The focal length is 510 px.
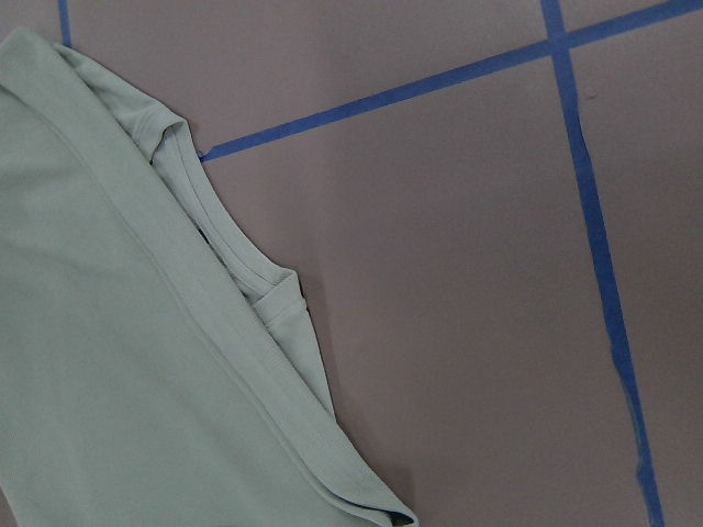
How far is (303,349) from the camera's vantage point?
0.359 metres

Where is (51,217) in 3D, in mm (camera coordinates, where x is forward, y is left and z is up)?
(451, 269, 39)

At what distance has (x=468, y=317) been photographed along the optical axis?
32.1 centimetres

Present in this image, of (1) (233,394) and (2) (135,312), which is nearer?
(1) (233,394)

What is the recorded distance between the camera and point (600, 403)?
0.292 metres

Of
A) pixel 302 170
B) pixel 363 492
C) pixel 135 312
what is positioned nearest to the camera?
pixel 363 492

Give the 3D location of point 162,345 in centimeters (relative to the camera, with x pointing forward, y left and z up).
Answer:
(40.1, 15.1, -6.6)

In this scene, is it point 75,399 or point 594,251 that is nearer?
point 594,251

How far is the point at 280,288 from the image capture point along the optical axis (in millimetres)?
368

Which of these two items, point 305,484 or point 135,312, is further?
point 135,312

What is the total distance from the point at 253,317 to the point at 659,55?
307mm

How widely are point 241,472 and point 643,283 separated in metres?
0.295

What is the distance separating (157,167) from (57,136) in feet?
0.394

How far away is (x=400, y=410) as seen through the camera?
0.333 meters

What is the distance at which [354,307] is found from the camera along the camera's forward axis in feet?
1.139

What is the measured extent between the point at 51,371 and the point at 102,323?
72 mm

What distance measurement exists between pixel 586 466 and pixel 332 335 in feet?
0.571

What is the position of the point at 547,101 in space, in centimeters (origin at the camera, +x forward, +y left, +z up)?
(31.1, -11.9, 9.8)

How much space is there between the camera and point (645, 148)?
0.290 meters

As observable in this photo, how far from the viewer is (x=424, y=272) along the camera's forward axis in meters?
0.332

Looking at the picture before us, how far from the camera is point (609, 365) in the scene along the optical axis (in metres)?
0.292

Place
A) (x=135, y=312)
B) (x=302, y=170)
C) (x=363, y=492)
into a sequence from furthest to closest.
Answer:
(x=135, y=312), (x=302, y=170), (x=363, y=492)

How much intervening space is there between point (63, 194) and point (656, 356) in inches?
18.47
